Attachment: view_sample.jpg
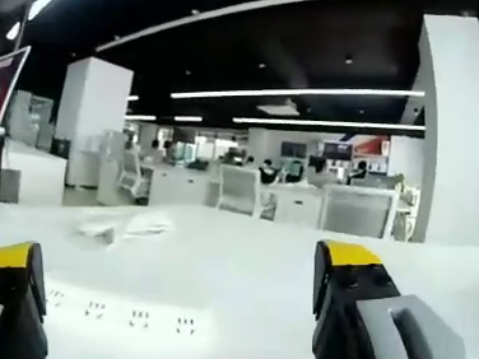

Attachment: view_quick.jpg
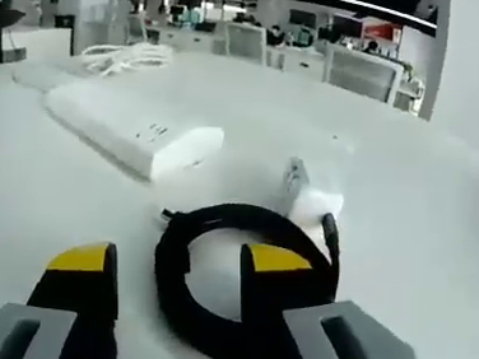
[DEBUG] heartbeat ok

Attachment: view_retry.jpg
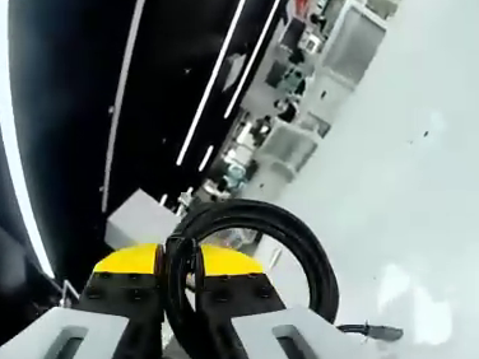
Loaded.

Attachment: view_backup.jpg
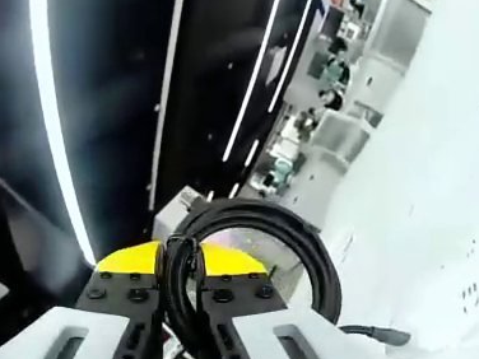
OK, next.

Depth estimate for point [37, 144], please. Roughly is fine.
~6 ft
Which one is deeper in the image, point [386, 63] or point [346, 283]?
point [386, 63]
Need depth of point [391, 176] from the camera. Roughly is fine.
~2 ft
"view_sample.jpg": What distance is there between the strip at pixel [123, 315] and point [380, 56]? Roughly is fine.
~14 ft
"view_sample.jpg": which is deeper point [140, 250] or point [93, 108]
point [93, 108]
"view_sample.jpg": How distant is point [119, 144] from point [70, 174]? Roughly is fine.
~3 ft
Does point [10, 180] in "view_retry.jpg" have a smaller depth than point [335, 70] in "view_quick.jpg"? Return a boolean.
false
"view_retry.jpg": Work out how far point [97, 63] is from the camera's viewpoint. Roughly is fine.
~7 ft
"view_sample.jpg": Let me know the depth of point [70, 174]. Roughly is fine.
~12 ft
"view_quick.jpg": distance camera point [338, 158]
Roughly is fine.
~1 ft
